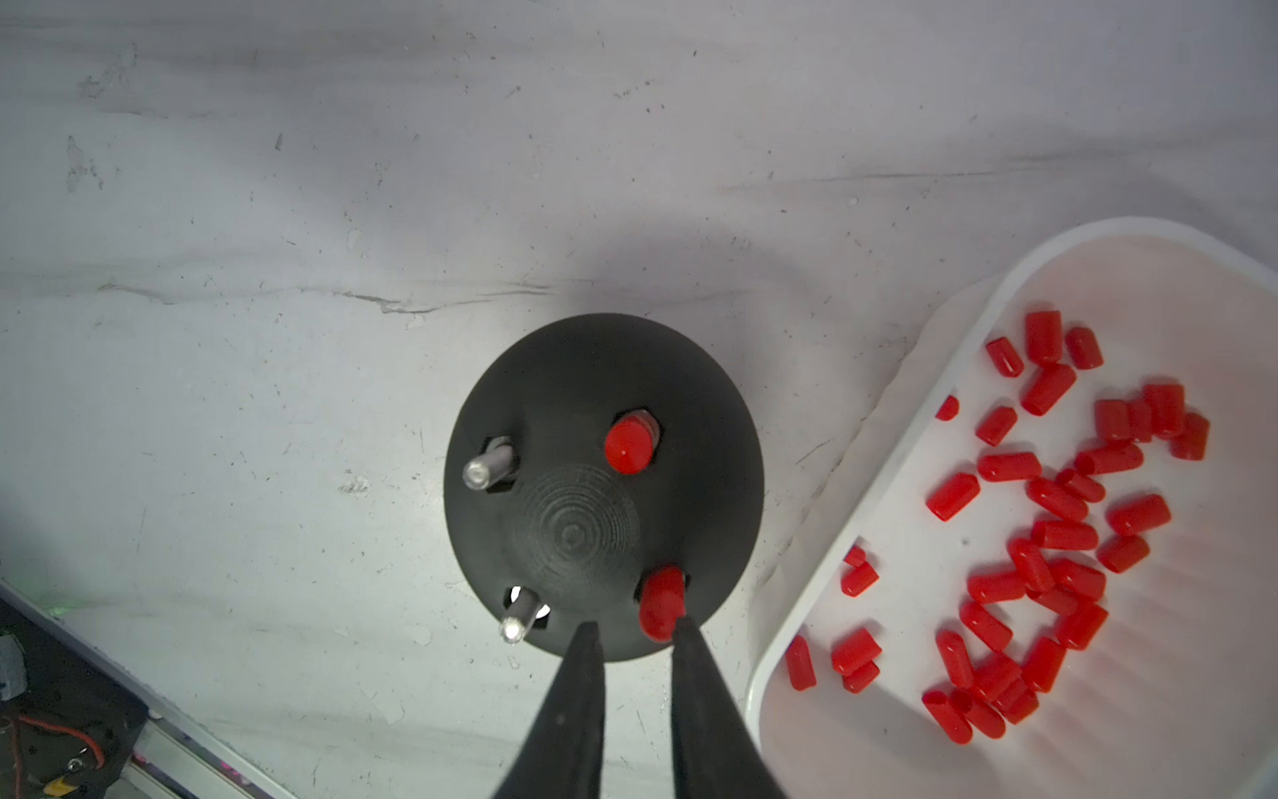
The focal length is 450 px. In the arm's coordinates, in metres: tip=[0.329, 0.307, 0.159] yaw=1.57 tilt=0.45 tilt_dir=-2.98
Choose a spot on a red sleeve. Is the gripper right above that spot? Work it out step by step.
Red sleeve: pixel (661, 601)
Spot straight below the gripper: (638, 609)
Error right in the image ≈ 0.005 m
Error up in the image ≈ 0.003 m
Image right, in the arm's axes = (cos(yaw), sin(yaw)) = (cos(1.57), sin(1.57)) = (0.001, 1.000)
Image up, in the arm's axes = (-sin(yaw), cos(yaw)) = (-1.000, 0.001)
Move = error right × image right + error up × image up = 0.005 × (0.001, 1.000) + 0.003 × (-1.000, 0.001) = (-0.003, 0.005) m
New position = tip + move = (0.329, 0.307) + (-0.003, 0.005) = (0.326, 0.312) m
Distance to move = √((-0.003)² + 0.005²) = 0.006 m
Lined up (within 0.02 m)? 0.006 < 0.02, so yes
